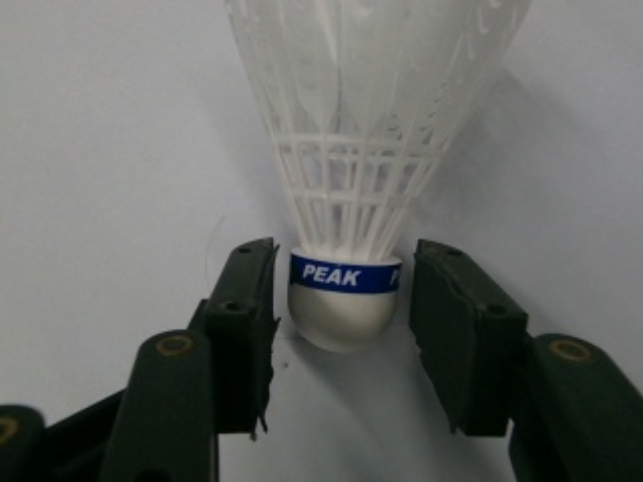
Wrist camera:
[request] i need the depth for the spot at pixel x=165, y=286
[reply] 4.7 inches
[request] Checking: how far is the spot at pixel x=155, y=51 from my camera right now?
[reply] 5.2 inches
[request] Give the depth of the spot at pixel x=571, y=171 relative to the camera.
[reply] 4.4 inches
